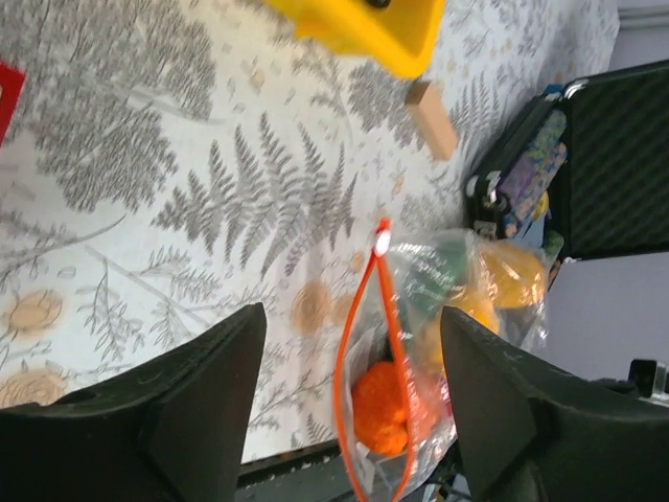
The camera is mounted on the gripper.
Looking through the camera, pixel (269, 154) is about 0.27 m away.
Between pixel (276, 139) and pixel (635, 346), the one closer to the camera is pixel (276, 139).
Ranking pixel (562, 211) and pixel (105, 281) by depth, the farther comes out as pixel (562, 211).
